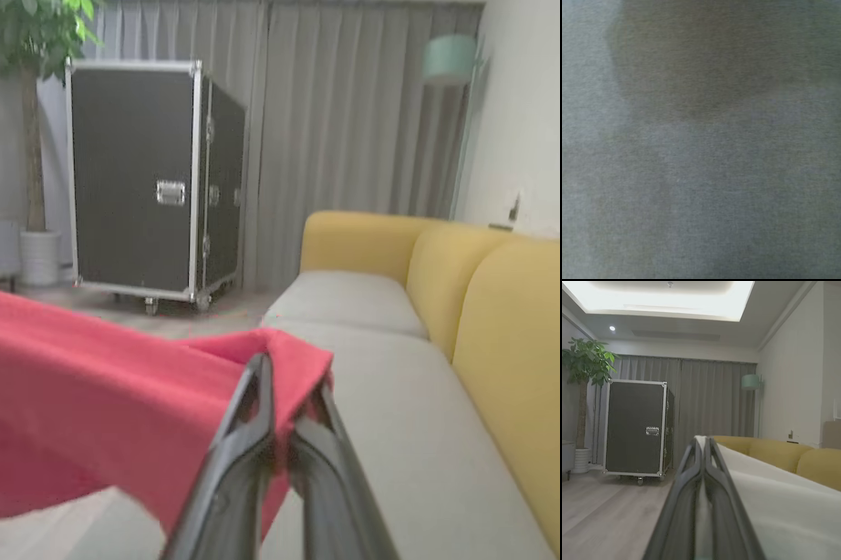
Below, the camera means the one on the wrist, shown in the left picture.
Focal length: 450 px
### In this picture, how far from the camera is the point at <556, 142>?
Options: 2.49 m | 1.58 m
1.58 m

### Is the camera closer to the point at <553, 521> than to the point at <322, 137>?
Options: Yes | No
Yes

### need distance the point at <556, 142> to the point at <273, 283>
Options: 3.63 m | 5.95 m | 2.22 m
2.22 m

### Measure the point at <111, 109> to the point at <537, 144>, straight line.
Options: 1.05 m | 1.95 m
1.95 m

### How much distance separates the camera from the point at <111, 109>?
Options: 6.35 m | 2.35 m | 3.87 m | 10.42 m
2.35 m

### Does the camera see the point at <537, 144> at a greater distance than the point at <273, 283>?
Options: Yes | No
No

